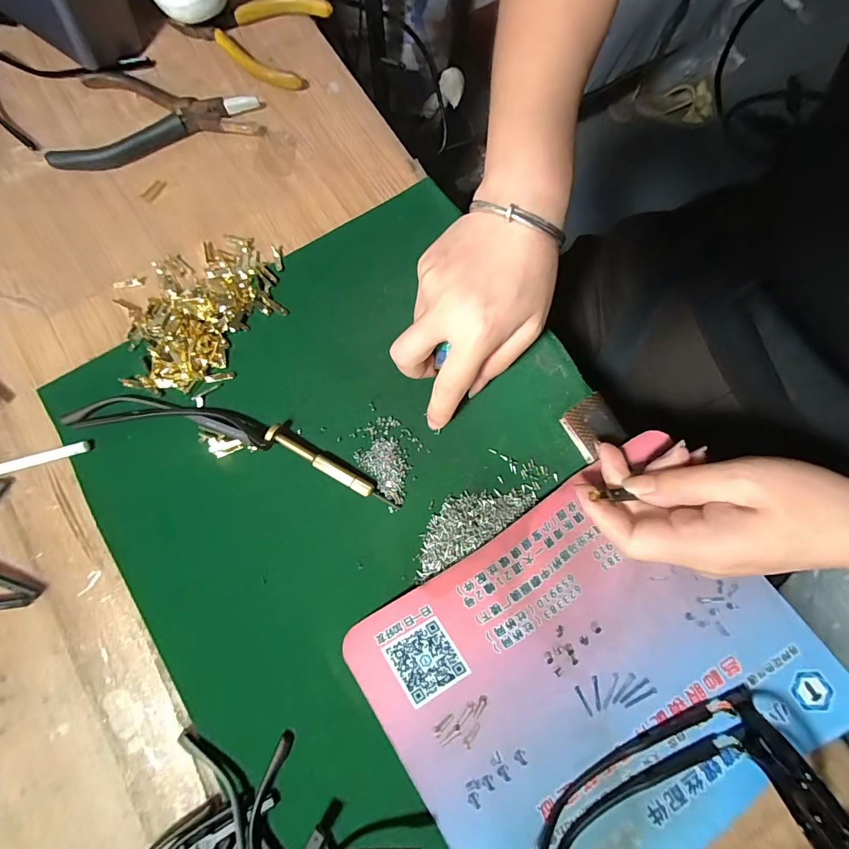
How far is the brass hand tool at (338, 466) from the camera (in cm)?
25.8
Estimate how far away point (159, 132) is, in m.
0.300
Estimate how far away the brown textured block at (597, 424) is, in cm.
26.7
